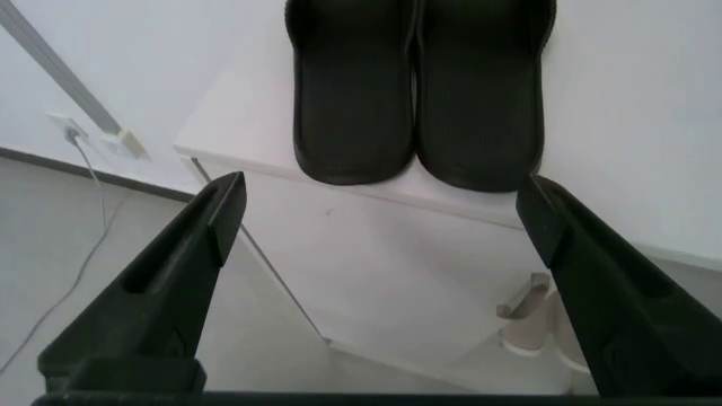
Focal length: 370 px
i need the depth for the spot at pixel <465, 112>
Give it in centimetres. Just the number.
23
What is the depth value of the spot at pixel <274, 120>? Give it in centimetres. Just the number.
25
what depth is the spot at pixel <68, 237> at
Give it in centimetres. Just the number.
112
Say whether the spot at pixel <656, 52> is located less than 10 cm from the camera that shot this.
no
